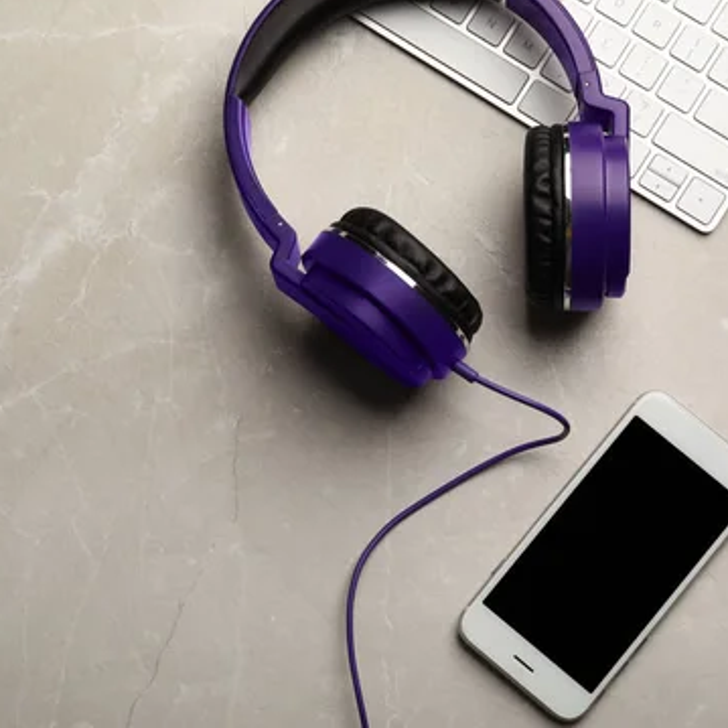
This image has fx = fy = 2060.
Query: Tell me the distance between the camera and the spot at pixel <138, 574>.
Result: Roughly 92.7 cm
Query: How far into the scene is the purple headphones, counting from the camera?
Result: Roughly 86.4 cm
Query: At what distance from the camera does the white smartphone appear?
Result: Roughly 91.7 cm
